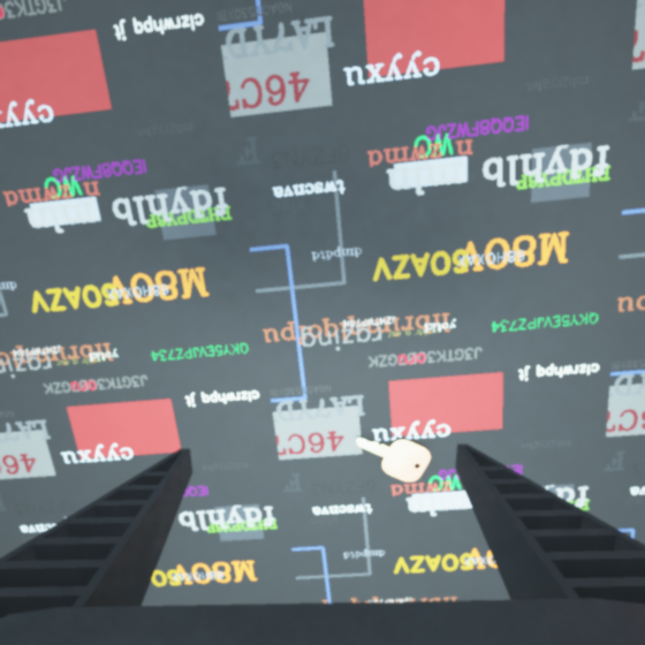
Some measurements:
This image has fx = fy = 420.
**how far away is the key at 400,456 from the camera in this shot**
27.0 cm

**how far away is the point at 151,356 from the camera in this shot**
26.3 cm

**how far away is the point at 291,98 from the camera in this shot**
22.4 cm

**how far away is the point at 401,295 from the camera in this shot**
24.8 cm

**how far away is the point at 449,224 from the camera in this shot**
23.7 cm

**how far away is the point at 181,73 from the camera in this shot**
22.2 cm

